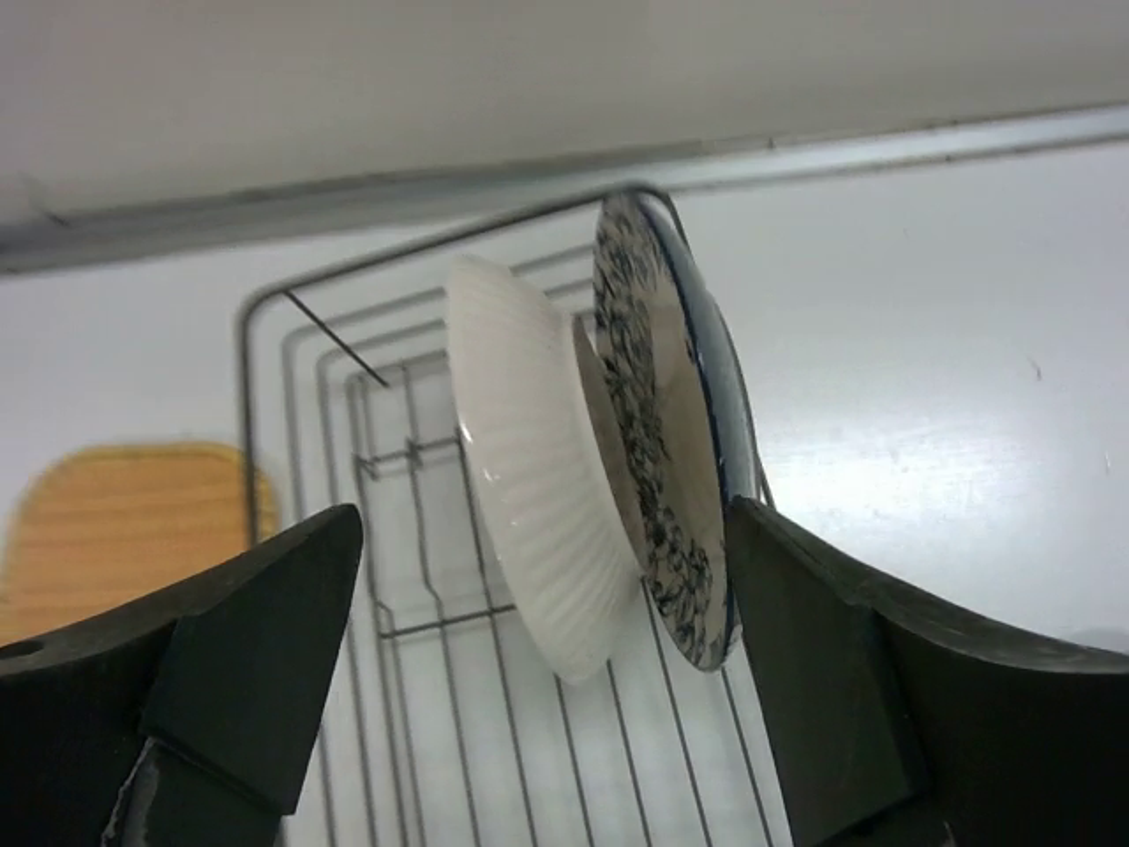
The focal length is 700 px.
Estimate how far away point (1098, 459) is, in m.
0.392
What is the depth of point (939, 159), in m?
0.469
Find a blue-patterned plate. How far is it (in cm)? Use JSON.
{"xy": [653, 295], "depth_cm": 32.5}
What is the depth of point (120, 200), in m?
0.550
